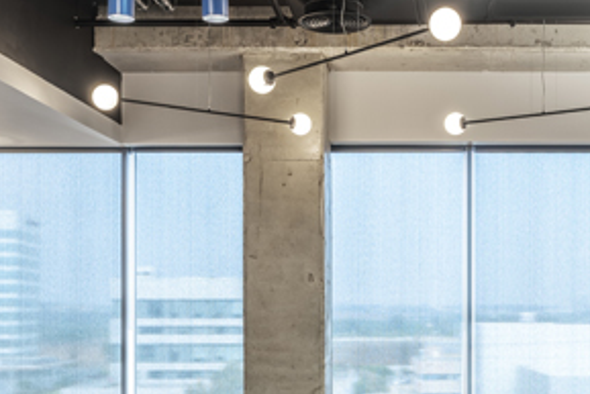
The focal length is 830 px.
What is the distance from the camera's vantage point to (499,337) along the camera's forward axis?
7.11 meters

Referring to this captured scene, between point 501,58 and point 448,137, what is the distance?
0.78 metres

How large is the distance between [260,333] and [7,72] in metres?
2.78

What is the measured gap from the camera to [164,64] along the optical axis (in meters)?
7.32

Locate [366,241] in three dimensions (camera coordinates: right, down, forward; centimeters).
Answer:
(63, 40, 726)

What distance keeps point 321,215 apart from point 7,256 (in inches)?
112

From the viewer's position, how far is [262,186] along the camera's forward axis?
6809mm

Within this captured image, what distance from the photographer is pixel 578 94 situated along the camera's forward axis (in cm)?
730

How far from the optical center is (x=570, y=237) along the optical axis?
718 centimetres

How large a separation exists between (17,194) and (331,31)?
3340 millimetres

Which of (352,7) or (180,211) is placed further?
(180,211)

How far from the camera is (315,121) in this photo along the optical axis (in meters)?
6.86

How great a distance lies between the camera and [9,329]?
288 inches

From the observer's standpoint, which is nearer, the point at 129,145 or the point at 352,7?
the point at 352,7

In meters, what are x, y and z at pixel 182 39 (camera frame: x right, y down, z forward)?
(-0.90, -1.25, 6.81)

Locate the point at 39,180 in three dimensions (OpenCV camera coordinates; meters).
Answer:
(-2.27, -0.14, 7.45)

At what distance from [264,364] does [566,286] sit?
2.72m

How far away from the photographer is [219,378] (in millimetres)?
7161

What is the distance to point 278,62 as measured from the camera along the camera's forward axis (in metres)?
7.08

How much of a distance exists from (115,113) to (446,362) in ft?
11.8
